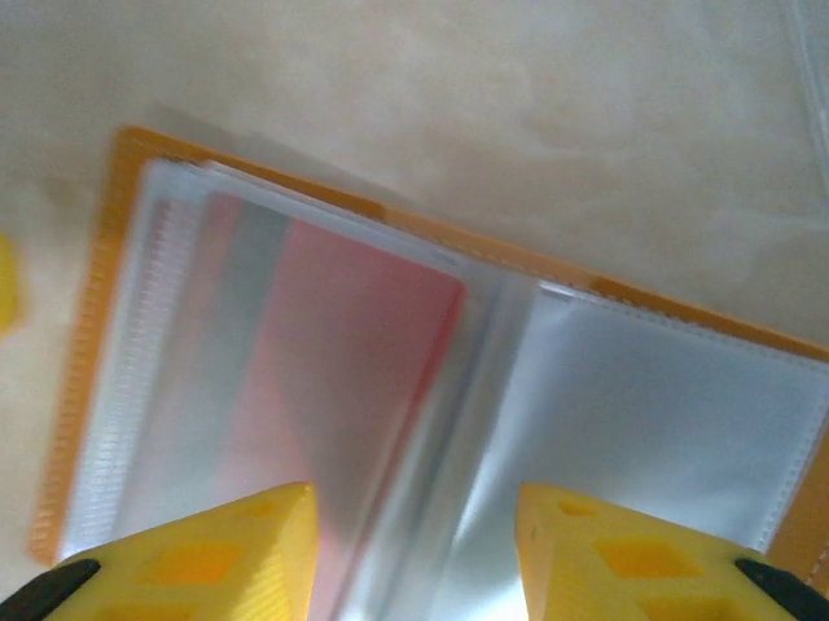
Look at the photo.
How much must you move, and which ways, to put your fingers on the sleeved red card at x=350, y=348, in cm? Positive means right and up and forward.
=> -1.3, 2.3, 2.0
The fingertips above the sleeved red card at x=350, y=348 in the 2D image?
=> no
